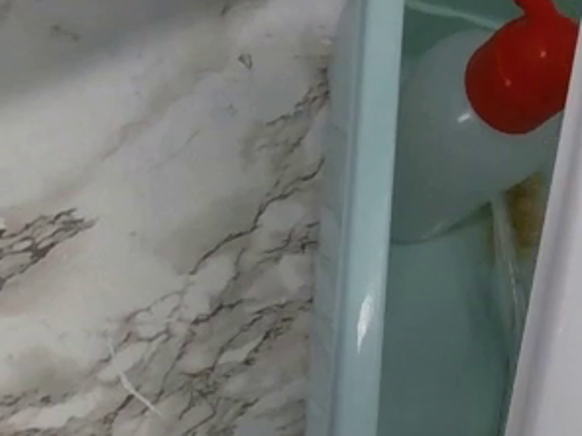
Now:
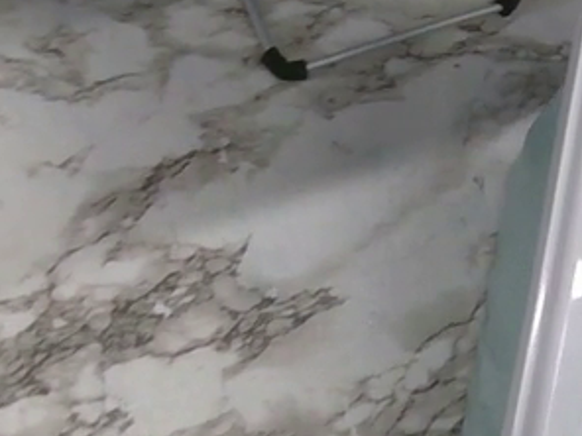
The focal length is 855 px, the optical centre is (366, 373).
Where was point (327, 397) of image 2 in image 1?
[86, 343]
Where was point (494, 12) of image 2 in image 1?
out of view
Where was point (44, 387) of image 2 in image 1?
out of view
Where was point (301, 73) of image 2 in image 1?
out of view
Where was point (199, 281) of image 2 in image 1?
out of view
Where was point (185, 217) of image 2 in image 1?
out of view
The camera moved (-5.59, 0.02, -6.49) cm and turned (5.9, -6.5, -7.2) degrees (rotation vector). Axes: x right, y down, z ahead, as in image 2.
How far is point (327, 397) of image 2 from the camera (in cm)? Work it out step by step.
Match in image 1: (86, 343)
Lens distortion: small
Without the rotation = (86, 343) rotated by (-5.9, 6.5, 7.2) degrees = (190, 403)
Disparity in x = 190 - 327 = -137 px
Pixels from centre = 190 - 366 = -176 px
Depth = (focal length * move right - pixels from centre * move ahead) / disparity = (855 * (-5.59) - (-176) * (-6.49)) / (-137) = (-4779.45 - 1142.24) / (-137) = -5921.69 / (-137) = 43.2 cm
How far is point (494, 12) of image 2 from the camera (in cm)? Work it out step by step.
Match in image 1: out of view, so can't triangulate
Depth ≈ 48.6 cm
